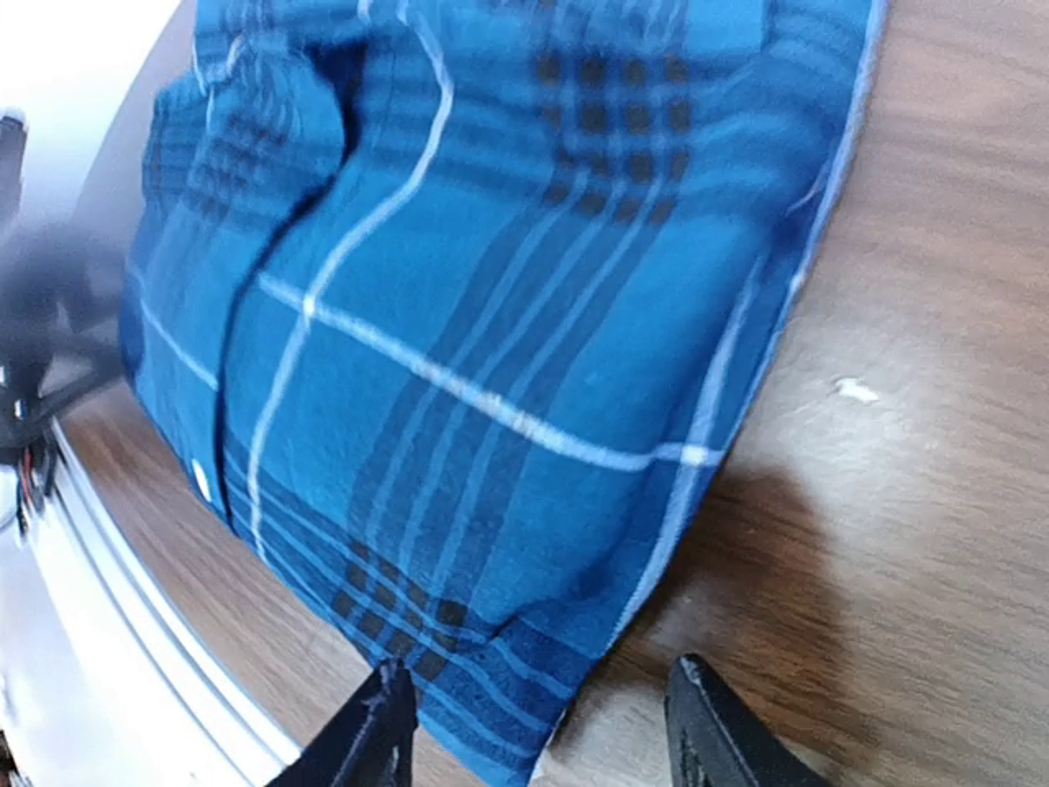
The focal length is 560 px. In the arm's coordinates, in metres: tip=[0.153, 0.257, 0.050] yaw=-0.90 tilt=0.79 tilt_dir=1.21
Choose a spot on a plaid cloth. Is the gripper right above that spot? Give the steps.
Plaid cloth: pixel (471, 258)
Where the gripper would land: (578, 667)
Gap right in the picture ≈ -0.016 m
Gap up in the picture ≈ 0.089 m
Picture right, in the arm's axes = (cos(yaw), sin(yaw)) = (cos(-0.90), sin(-0.90)) = (0.622, -0.783)
Picture up, in the arm's axes = (-sin(yaw), cos(yaw)) = (0.783, 0.622)
Move = gap right * picture right + gap up * picture up = -0.016 * (0.622, -0.783) + 0.089 * (0.783, 0.622) = (0.060, 0.068) m
Goal = tip + move = (0.153, 0.257) + (0.060, 0.068) = (0.213, 0.325) m
Distance to move = sqrt(0.060^2 + 0.068^2) = 0.091 m
Lined up (within 0.02 m)? 0.091 >= 0.02, so no
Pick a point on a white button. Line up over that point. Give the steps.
White button: pixel (199, 471)
Where the gripper would land: (578, 667)
Gap right in the picture ≈ -0.121 m
Gap up in the picture ≈ 0.045 m
Picture right, in the arm's axes = (cos(yaw), sin(yaw)) = (cos(-0.90), sin(-0.90)) = (0.622, -0.783)
Picture up, in the arm's axes = (-sin(yaw), cos(yaw)) = (0.783, 0.622)
Move = gap right * picture right + gap up * picture up = -0.121 * (0.622, -0.783) + 0.045 * (0.783, 0.622) = (-0.040, 0.123) m
Goal = tip + move = (0.153, 0.257) + (-0.040, 0.123) = (0.113, 0.380) m
Distance to move = sqrt((-0.040)^2 + 0.123^2) = 0.129 m
Lined up before moving (within 0.02 m)? 0.129 >= 0.02, so no
